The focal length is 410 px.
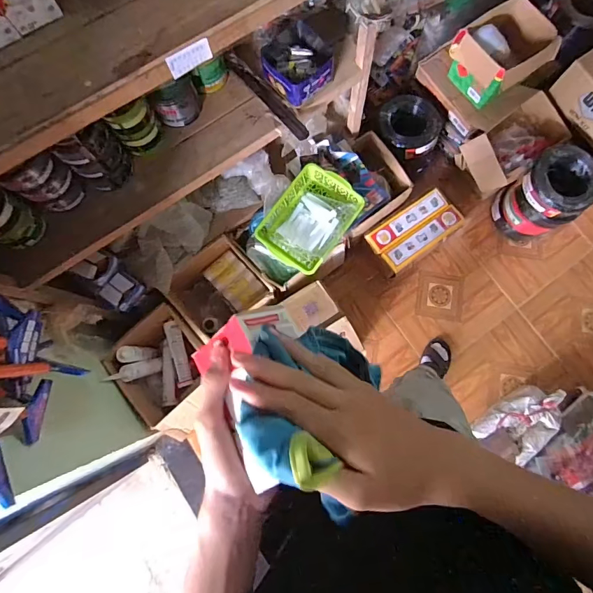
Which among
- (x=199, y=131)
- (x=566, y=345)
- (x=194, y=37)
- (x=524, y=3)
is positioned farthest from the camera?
(x=566, y=345)

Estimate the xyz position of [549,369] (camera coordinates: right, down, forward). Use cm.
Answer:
(89.8, 25.0, 141.3)

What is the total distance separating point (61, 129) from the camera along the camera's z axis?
61.9 cm

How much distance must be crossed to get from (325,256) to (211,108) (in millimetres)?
502

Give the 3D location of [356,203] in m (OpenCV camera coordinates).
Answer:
(0.185, -0.288, 1.208)

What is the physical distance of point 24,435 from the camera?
75.8 cm

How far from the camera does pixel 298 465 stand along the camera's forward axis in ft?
0.833

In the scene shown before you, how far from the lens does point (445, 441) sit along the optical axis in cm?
33.4

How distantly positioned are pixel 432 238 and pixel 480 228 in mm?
311

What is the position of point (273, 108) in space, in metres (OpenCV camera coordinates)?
(-0.051, -0.456, 0.953)

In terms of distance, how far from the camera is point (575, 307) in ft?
4.598

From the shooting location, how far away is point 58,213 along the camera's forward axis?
928mm

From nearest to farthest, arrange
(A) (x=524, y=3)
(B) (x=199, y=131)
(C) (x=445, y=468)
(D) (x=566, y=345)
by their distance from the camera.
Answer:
1. (C) (x=445, y=468)
2. (B) (x=199, y=131)
3. (A) (x=524, y=3)
4. (D) (x=566, y=345)

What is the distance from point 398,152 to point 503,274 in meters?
0.593

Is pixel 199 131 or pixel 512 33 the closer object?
pixel 199 131

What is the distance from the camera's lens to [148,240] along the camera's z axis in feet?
3.939

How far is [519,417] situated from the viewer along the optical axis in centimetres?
125.2

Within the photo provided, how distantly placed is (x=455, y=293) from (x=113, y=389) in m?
1.143

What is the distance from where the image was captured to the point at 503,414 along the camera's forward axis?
1.258 meters

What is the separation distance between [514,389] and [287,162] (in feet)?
3.578

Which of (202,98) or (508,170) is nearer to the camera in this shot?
(202,98)

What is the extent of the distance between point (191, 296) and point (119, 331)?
0.768 ft

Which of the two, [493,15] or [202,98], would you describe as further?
[493,15]
